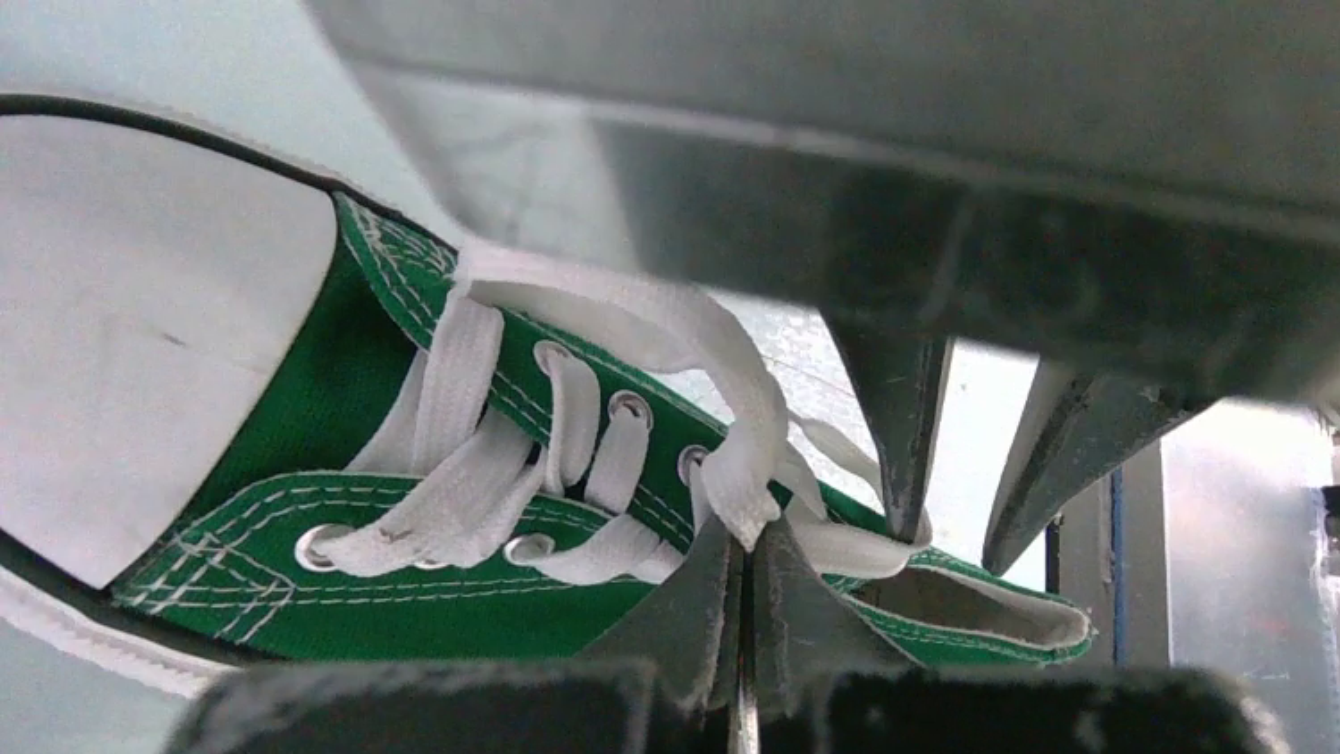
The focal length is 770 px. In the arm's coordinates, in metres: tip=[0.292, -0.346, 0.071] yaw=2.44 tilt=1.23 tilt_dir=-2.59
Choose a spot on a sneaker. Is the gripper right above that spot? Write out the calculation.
Sneaker: pixel (276, 504)
Where the gripper would land: (586, 541)
Error right in the image ≈ -0.077 m
Error up in the image ≈ -0.001 m
Image right, in the arm's axes = (cos(yaw), sin(yaw)) = (cos(2.44), sin(2.44)) = (-0.764, 0.645)
Image up, in the arm's axes = (-sin(yaw), cos(yaw)) = (-0.645, -0.764)
Move = error right * image right + error up * image up = -0.077 * (-0.764, 0.645) + (-0.001) * (-0.645, -0.764) = (0.059, -0.049) m
Target = tip + move = (0.292, -0.346) + (0.059, -0.049) = (0.351, -0.395) m
Length of the move = sqrt(0.059^2 + (-0.049)^2) = 0.077 m
Lined up (within 0.02 m)? 0.077 >= 0.02, so no
